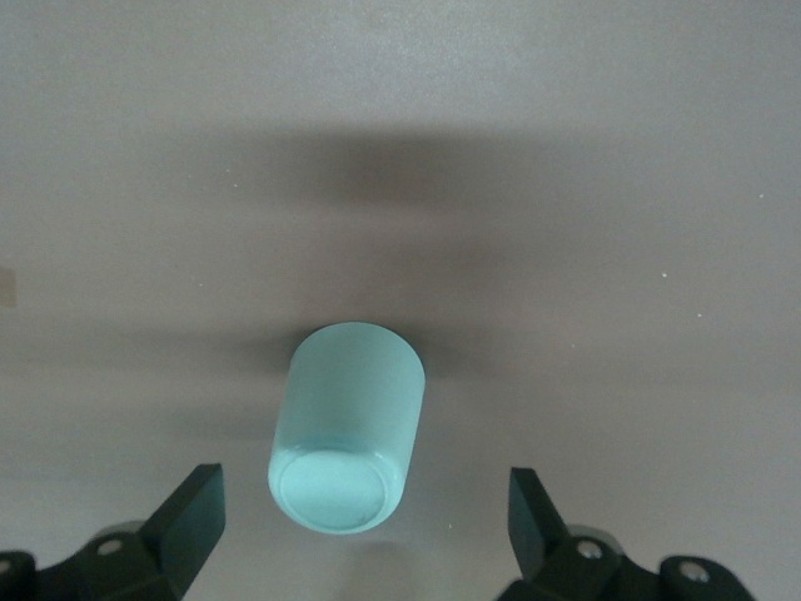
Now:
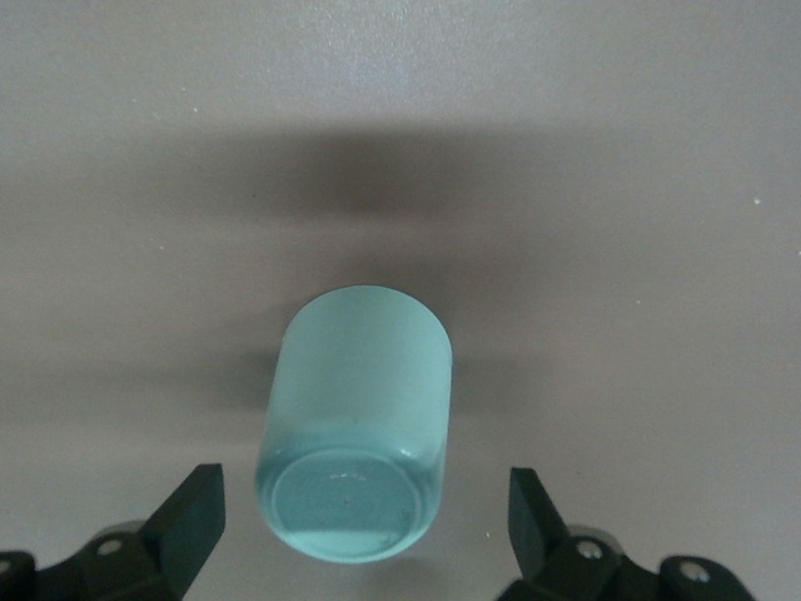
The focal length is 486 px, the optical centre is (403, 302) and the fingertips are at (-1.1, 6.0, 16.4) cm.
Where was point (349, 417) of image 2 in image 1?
[340, 428]
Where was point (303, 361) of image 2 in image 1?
[308, 382]
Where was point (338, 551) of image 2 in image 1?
[327, 524]
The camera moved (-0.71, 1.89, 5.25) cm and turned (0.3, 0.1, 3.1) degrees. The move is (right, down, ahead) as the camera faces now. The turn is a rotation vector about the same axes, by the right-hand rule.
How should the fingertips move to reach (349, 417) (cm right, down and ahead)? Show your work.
In image 1: (340, 428)
Lens distortion: small
Without the rotation = (340, 428) rotated by (-0.3, -0.1, -3.1) degrees = (346, 434)
Disparity in y = 434 - 417 = 17 px
Pixels from centre = 434 - 302 = 132 px
Depth = (focal length * move down - pixels from centre * move ahead) / disparity = (486 * 1.89 - 132 * 5.25) / 17 = (918.54 - 693) / 17 = 225.54 / 17 = 13.3 cm
Right of the camera = (x - centre x) * depth / focal length = (349 - 403) * 13.3 / 486 = -1.5 cm
Down from the camera = (y - centre y) * depth / focal length = (417 - 302) * 13.3 / 486 = 3.1 cm
From the fingertips = (right, down, depth) - fingertips = (-1.5, 3.1, 13.3) - (-1.1, 6.0, 16.4) = (-0.4, -2.9, -3.1) cm
Would the fingertips close on that exact spot? no
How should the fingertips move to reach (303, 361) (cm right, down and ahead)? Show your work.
In image 1: (308, 382)
Lens distortion: small
Without the rotation = (308, 382) rotated by (-0.3, -0.1, -3.1) degrees = (312, 390)
Disparity in y = 390 - 361 = 29 px
Pixels from centre = 390 - 302 = 88 px
Depth = (focal length * move down - pixels from centre * move ahead) / disparity = (486 * 1.89 - 88 * 5.25) / 29 = (918.54 - 462) / 29 = 456.54 / 29 = 15.7 cm
Right of the camera = (x - centre x) * depth / focal length = (303 - 403) * 15.7 / 486 = -3.2 cm
Down from the camera = (y - centre y) * depth / focal length = (361 - 302) * 15.7 / 486 = 1.9 cm
From the fingertips = (right, down, depth) - fingertips = (-3.2, 1.9, 15.7) - (-1.1, 6.0, 16.4) = (-2.1, -4.1, -0.7) cm
Would the fingertips close on that exact spot? no
